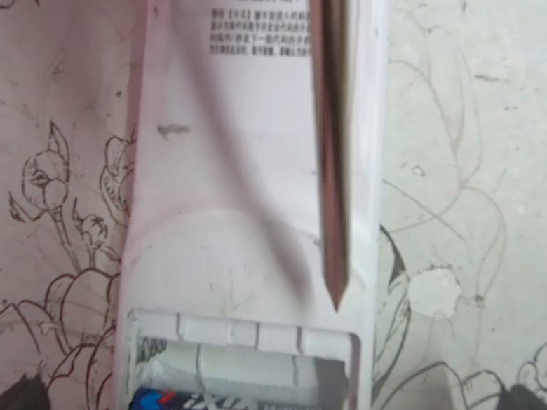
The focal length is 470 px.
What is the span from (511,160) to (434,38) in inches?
1.30

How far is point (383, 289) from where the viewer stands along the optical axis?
0.118 meters

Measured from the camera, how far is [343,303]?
0.099 m

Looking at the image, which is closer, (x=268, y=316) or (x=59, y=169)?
(x=268, y=316)

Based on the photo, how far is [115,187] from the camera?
0.122 m

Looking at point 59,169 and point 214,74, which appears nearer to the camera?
point 214,74

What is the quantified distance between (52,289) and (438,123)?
10.5 centimetres

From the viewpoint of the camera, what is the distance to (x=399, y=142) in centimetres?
11.5

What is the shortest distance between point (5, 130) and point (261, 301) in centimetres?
8.1

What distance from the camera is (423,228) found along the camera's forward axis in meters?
0.116

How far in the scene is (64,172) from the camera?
123 millimetres

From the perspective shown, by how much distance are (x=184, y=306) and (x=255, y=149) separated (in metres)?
0.034

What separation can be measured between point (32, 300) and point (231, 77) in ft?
0.250

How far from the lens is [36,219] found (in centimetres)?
12.4

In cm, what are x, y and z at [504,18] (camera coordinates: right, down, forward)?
(5.6, -4.3, 11.1)

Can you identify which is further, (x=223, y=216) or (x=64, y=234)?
(x=64, y=234)

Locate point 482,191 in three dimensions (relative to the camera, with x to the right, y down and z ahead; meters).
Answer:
(0.050, -0.004, 0.114)

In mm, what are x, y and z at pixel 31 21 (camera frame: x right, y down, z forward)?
(-64, -46, 121)

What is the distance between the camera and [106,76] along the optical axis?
0.394 feet

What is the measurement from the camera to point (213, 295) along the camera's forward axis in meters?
0.101

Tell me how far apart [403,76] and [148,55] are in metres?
0.061
